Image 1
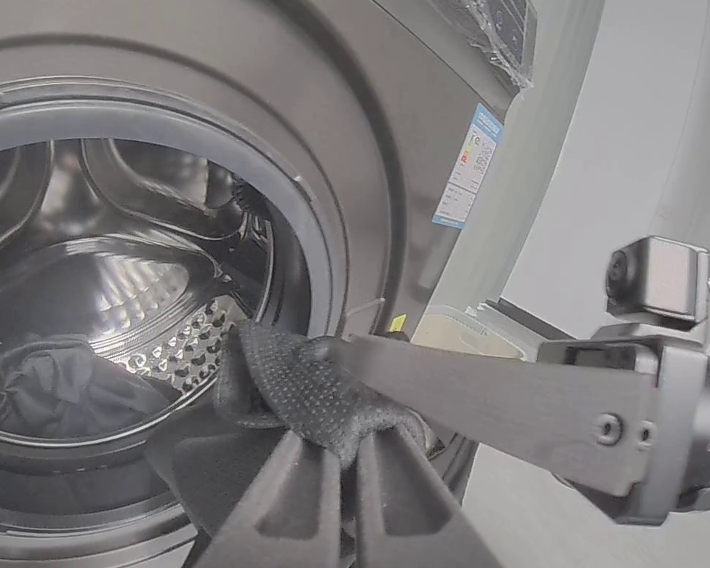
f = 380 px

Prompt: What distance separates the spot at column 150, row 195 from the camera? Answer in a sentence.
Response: Seen from the camera, the spot at column 150, row 195 lies at a depth of 16.7 in.

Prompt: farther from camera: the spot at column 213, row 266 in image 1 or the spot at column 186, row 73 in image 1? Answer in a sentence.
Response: Depth comparison of the spot at column 213, row 266 in image 1 and the spot at column 186, row 73 in image 1: the farther is the spot at column 213, row 266 in image 1.

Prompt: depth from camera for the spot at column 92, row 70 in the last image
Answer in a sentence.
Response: The distance from the camera to the spot at column 92, row 70 in the last image is 4.5 in.

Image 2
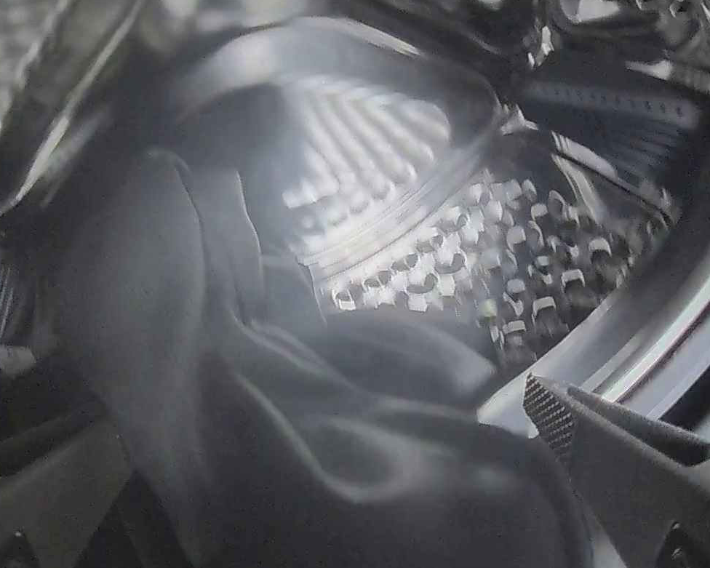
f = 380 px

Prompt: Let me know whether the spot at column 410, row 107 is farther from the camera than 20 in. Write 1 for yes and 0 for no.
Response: 0

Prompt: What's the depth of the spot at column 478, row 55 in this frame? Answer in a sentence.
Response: The distance between the camera and the spot at column 478, row 55 comes out to 9.9 in.

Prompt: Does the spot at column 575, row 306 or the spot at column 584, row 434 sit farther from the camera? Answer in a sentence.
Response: Between the spot at column 575, row 306 and the spot at column 584, row 434, the greater distance from the camera belongs to the spot at column 575, row 306.

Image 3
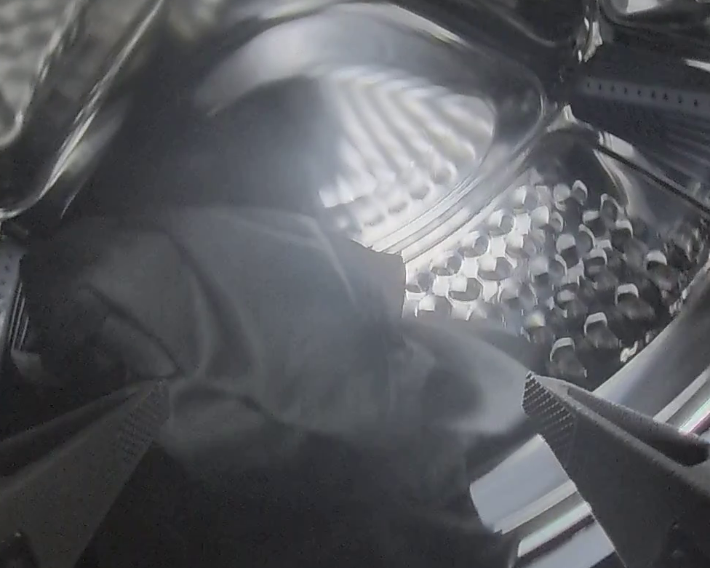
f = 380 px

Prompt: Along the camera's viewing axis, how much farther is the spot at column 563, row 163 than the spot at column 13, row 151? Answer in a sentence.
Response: Relative to the spot at column 13, row 151, the spot at column 563, row 163 is further back by 3.5 in.

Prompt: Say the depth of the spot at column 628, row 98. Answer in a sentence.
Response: The distance from the camera to the spot at column 628, row 98 is 7.1 in.

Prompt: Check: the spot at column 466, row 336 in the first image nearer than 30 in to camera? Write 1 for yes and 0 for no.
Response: 0

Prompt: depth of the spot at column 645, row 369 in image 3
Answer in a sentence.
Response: Relative to the camera, the spot at column 645, row 369 in image 3 sits at a depth of 4.8 in.

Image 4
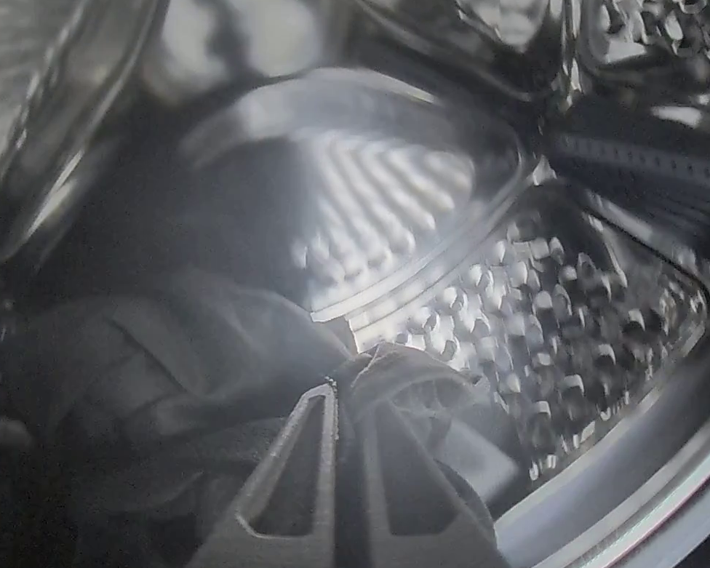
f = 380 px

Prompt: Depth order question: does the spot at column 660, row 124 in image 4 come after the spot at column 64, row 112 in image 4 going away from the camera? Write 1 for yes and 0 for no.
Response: 1

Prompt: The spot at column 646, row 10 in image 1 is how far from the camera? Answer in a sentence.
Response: The spot at column 646, row 10 in image 1 sits 67.0 in from the camera.

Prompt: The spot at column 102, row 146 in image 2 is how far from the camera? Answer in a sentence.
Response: The distance from the camera to the spot at column 102, row 146 in image 2 is 7.6 in.

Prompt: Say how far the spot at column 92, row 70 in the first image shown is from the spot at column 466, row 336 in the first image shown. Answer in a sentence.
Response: A string stretched from the spot at column 92, row 70 in the first image shown to the spot at column 466, row 336 in the first image shown would measure 36.9 in.

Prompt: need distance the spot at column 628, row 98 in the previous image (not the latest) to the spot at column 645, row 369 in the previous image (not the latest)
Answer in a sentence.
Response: The straight-line distance between the spot at column 628, row 98 in the previous image (not the latest) and the spot at column 645, row 369 in the previous image (not the latest) is 6.5 in.

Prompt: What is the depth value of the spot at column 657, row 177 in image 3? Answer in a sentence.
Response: Seen from the camera, the spot at column 657, row 177 in image 3 lies at a depth of 7.5 in.

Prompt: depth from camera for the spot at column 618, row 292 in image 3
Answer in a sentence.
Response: The camera is separated from the spot at column 618, row 292 in image 3 by 7.9 in.

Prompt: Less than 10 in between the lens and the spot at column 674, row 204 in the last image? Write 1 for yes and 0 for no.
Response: 1

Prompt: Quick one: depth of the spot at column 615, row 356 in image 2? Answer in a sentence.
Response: The spot at column 615, row 356 in image 2 sits 4.9 in from the camera.

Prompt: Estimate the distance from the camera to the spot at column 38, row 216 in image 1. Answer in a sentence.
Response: The z-distance from the camera to the spot at column 38, row 216 in image 1 is 13.2 in.

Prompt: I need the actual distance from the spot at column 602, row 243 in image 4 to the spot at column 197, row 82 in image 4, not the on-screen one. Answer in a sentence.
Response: The direct distance between the spot at column 602, row 243 in image 4 and the spot at column 197, row 82 in image 4 works out to 10.3 in.

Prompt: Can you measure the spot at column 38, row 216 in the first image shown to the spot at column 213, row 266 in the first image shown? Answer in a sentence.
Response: As the crow flies, the spot at column 38, row 216 in the first image shown to the spot at column 213, row 266 in the first image shown is 10.2 in.

